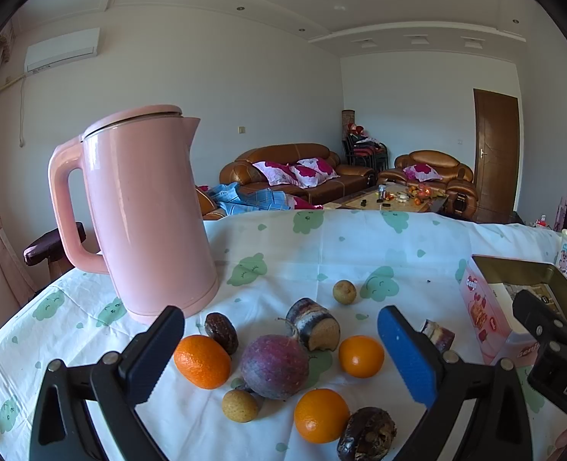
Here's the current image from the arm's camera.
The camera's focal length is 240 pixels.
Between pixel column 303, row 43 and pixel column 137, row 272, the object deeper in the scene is pixel column 303, row 43.
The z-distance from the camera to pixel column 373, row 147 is 3.67 metres.
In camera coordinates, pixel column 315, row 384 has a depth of 0.16 metres.
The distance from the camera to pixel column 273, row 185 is 2.27 metres.
